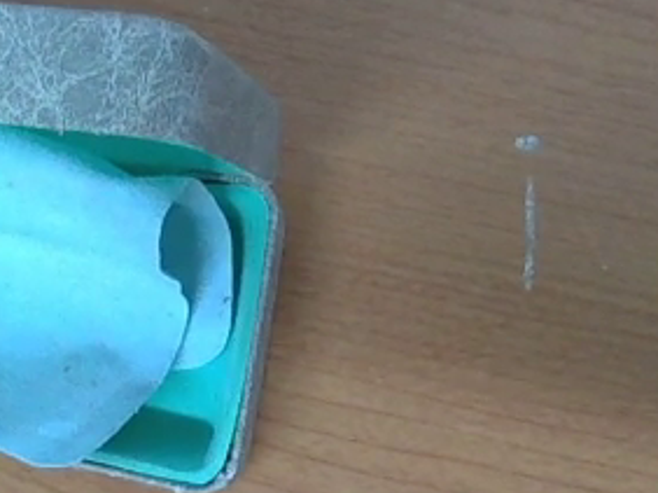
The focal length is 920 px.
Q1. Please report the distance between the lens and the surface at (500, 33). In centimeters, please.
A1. 20.6 centimeters

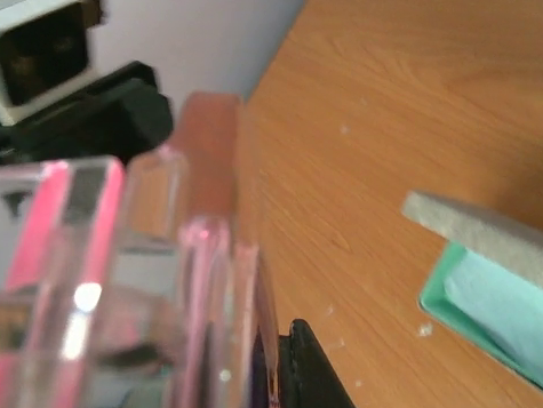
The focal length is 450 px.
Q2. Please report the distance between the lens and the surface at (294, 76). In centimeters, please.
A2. 57.5 centimeters

